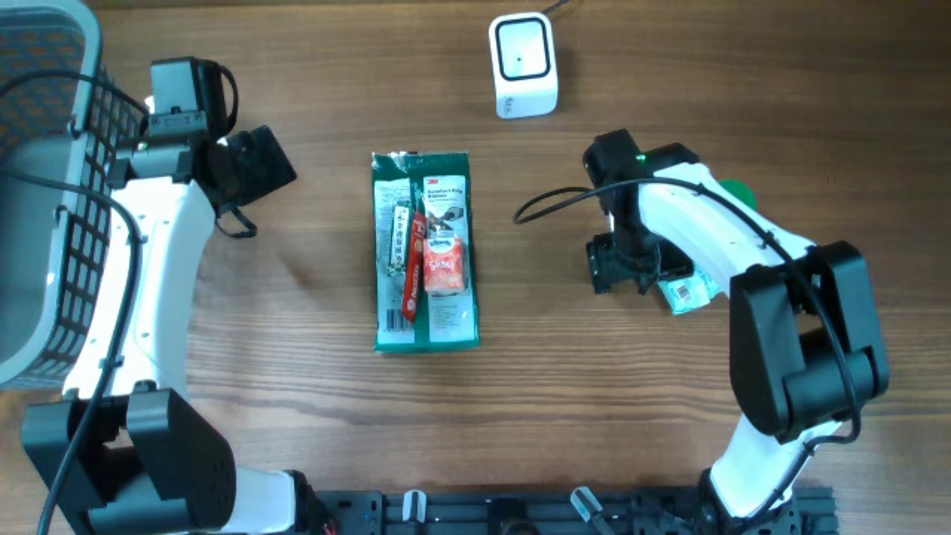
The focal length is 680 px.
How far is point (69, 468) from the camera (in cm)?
41.5
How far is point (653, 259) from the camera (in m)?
0.78
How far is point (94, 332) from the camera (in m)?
0.45
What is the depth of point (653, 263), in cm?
79.3
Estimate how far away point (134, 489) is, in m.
0.44
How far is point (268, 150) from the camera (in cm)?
73.8
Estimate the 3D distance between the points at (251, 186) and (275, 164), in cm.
4.0
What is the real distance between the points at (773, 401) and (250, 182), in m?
0.54
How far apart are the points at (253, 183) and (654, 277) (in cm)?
46.9
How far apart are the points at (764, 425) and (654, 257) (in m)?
0.30
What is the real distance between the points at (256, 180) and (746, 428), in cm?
53.6
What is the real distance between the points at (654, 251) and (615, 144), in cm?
12.8
